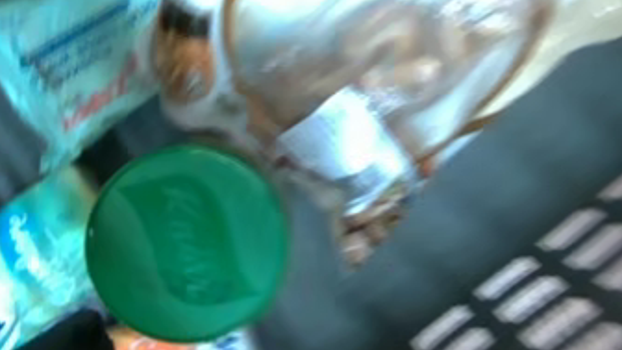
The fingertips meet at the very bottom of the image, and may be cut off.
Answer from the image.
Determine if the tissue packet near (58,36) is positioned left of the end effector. yes
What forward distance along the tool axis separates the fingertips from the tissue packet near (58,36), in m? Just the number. 0.165
